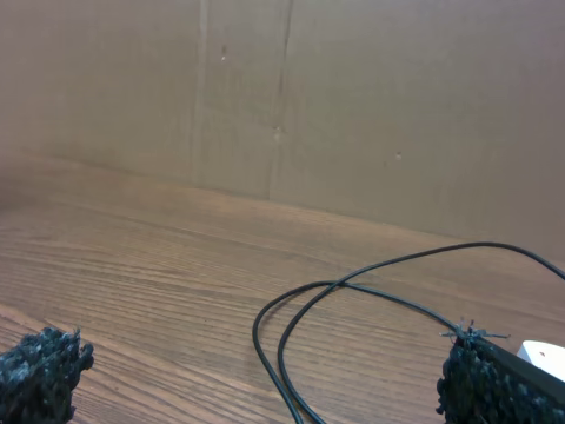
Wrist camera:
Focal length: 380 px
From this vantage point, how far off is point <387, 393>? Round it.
32 cm

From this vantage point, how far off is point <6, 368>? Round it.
7 cm

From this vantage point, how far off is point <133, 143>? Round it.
70 cm

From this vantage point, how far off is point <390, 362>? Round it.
36 cm

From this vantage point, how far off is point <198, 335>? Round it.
36 cm

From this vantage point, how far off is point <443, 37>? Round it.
52 cm

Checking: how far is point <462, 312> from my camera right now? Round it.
44 cm

